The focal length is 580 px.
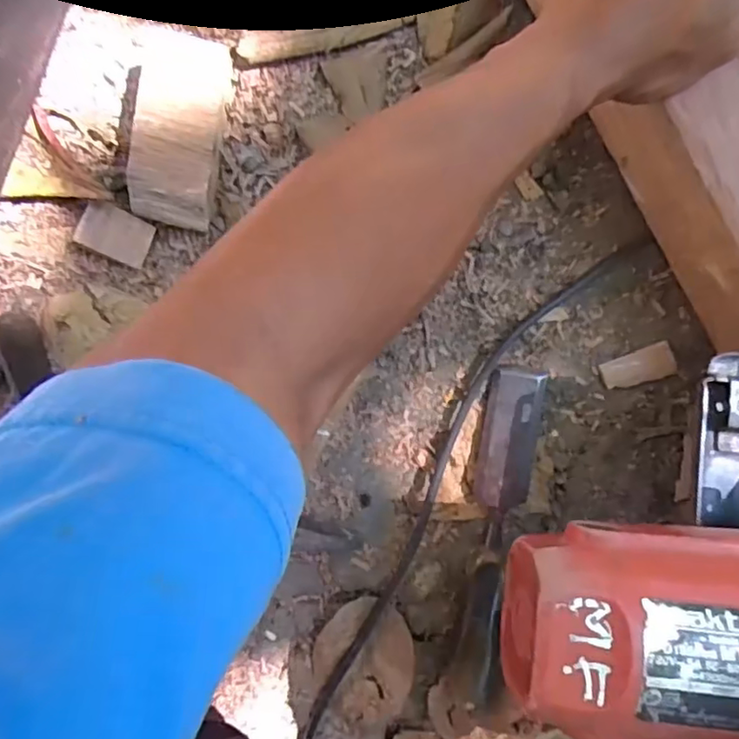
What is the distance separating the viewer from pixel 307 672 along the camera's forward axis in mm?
437

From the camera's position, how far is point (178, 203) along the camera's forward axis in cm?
37.5

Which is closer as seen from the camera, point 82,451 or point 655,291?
point 82,451

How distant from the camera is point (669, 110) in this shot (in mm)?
312

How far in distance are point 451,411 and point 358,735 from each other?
259 millimetres

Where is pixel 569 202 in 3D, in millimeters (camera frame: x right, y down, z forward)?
(139, -116, 405)

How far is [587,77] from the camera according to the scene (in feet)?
0.868

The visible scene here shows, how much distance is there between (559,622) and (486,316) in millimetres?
229

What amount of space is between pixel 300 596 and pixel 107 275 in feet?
0.897

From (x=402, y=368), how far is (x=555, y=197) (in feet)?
0.523

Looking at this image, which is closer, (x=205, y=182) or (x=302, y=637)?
(x=205, y=182)

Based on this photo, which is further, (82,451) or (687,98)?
(687,98)

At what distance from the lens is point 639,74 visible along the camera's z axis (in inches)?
11.12

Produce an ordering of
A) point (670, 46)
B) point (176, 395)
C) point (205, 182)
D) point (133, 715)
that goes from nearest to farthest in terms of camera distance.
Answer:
point (133, 715), point (176, 395), point (670, 46), point (205, 182)

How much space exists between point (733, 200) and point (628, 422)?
16.7cm

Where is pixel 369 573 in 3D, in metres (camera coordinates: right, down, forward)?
(0.000, 0.152, 0.435)

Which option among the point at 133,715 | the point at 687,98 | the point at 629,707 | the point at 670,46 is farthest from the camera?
the point at 687,98

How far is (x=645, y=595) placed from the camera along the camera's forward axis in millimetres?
233

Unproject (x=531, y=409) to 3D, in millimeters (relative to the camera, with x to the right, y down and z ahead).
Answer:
(114, 28, 410)

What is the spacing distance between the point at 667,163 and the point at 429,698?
39.6 cm

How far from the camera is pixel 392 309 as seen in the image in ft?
0.665

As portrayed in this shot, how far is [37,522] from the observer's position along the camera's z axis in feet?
0.366

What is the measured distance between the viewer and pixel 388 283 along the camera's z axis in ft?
0.634
